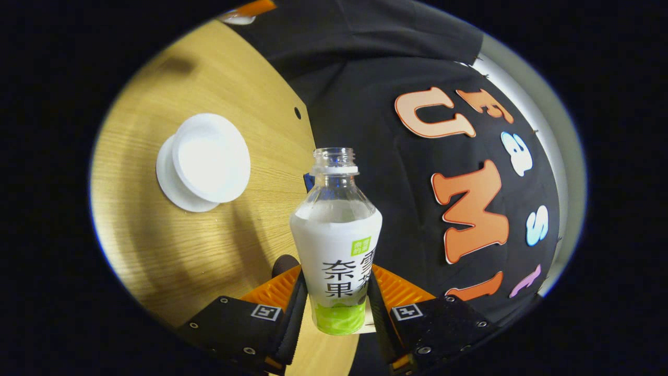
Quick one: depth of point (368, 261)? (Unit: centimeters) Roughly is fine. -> 9 centimeters
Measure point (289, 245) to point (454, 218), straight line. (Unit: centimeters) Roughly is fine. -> 47 centimeters
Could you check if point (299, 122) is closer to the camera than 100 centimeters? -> Yes
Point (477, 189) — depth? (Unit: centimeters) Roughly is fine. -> 39 centimeters
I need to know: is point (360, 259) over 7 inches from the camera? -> No
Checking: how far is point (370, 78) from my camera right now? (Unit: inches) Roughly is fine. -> 21 inches
